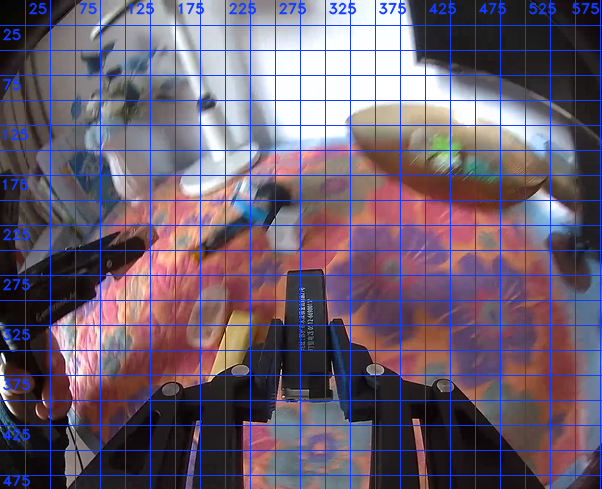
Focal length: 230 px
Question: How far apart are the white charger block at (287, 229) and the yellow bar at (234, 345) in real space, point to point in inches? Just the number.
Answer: 4.2

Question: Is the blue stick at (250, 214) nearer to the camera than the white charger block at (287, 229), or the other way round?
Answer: white charger block

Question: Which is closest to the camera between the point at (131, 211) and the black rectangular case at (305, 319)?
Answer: black rectangular case at (305, 319)

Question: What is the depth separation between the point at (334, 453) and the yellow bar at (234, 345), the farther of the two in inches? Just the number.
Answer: 1.8

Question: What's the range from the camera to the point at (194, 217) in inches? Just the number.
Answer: 11.5

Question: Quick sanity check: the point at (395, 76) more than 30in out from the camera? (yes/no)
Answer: No

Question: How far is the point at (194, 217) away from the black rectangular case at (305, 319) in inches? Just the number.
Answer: 10.0

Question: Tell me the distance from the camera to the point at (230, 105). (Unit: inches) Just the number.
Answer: 14.9

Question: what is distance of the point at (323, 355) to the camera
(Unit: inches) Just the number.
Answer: 3.8

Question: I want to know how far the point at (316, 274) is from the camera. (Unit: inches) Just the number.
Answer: 5.4

